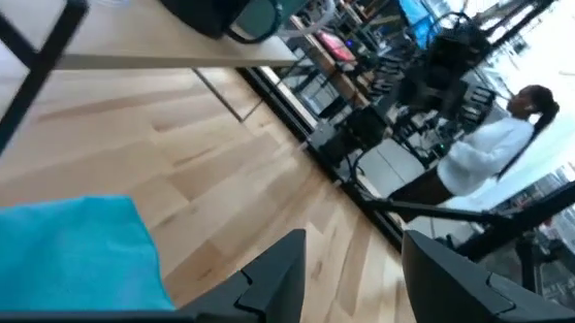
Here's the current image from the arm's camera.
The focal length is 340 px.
Question: Lateral shift needed to align the end effector with the cloth at pixel column 75, row 253? [inches]
Answer: 7.9 inches left

Question: In image space from the wrist cam, does the gripper go up or down toward the cloth at pixel column 75, row 253?
Answer: down

Question: What distance along the pointing axis separates the jaws from the cloth at pixel column 75, row 253? [inches]
Answer: 4.7 inches

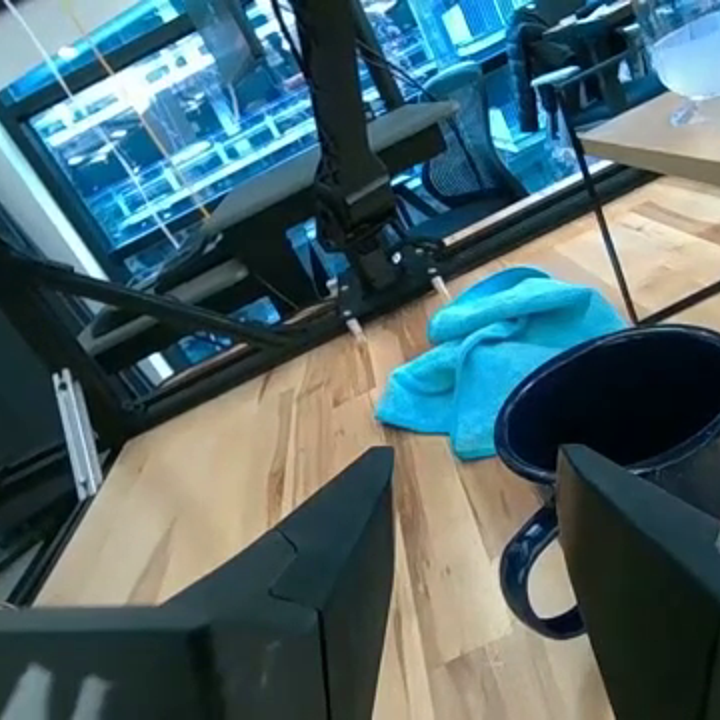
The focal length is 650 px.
Question: Lateral shift needed to align the end effector with the black mug at pixel column 631, row 441? [inches]
Answer: 3.5 inches right

Question: What distance along the pointing axis separates the jaws from the black mug at pixel column 631, row 441? [inches]
Answer: 7.2 inches

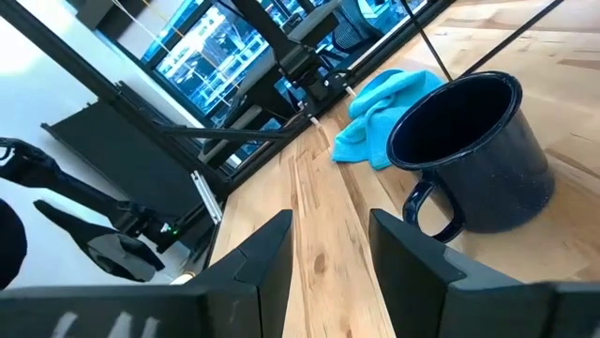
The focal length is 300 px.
Question: Lateral shift needed to align the end effector with the black mug at pixel column 478, row 161? [inches]
Answer: 4.0 inches right

Question: What distance along the pointing axis separates the jaws from the crumpled teal cloth at pixel column 384, row 107? [inches]
Answer: 15.1 inches

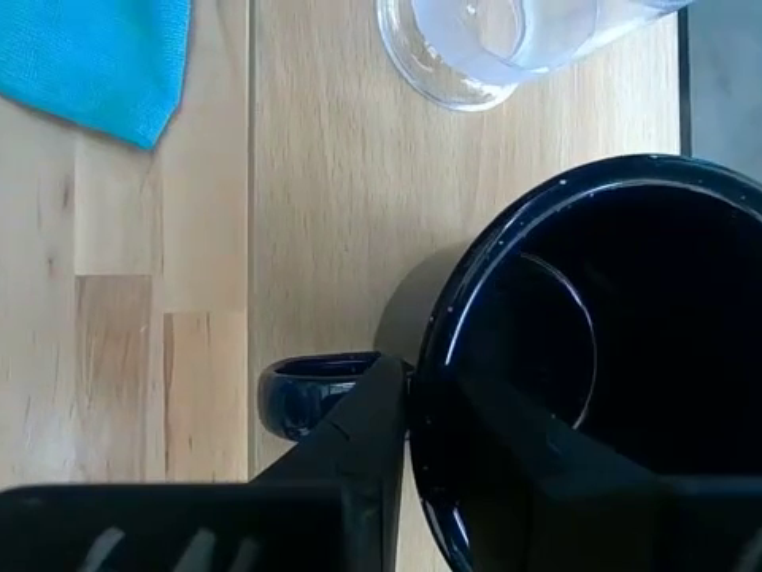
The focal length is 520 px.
Question: Lateral shift needed to align the end effector with the black mug at pixel column 653, row 350? [inches]
Answer: 2.6 inches right

Question: What distance along the pointing axis separates the jaws from the black mug at pixel column 653, row 350? [inches]
Answer: 1.3 inches

